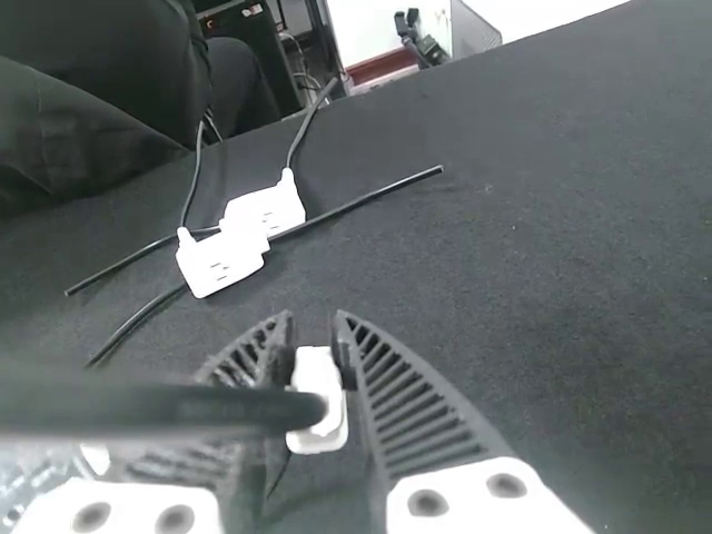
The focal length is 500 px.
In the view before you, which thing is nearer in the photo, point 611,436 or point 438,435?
point 438,435

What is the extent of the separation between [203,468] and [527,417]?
0.181m

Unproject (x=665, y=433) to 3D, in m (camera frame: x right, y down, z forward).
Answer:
(0.129, 0.071, 0.206)

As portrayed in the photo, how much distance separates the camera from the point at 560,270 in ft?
0.878

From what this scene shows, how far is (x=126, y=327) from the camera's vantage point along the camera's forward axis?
0.328 metres

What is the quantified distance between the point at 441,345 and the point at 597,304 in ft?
0.259

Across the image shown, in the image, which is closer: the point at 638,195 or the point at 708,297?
the point at 708,297

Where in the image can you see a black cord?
(145, 406)

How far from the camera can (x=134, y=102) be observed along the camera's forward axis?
44.3 cm

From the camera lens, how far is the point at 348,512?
8.75 inches

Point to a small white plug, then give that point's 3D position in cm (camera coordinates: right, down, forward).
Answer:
(315,373), at (-0.8, 2.7, 11.9)

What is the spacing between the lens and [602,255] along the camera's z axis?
26.6 centimetres

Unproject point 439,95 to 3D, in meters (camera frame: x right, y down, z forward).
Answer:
(0.071, -0.129, 0.396)

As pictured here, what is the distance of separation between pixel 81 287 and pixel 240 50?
26.45 inches

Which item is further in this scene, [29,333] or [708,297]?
[29,333]

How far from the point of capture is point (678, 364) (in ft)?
0.728

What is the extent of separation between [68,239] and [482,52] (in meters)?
0.370

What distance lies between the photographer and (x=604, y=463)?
8.11 inches

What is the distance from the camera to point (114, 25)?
413 mm
